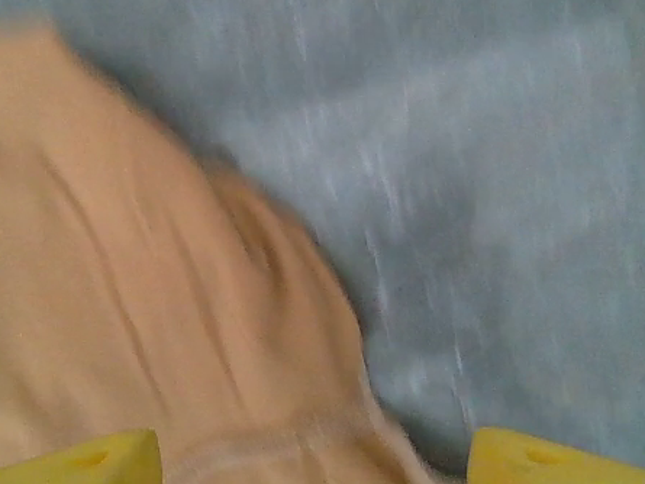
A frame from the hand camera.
In this image, the depth of the surface at (148, 102) is roughly 19.4 cm.
The distance of the surface at (148, 102) from the surface at (544, 209) is about 13.5 cm.
Looking through the camera, the surface at (302, 184) is about 18.8 cm away.
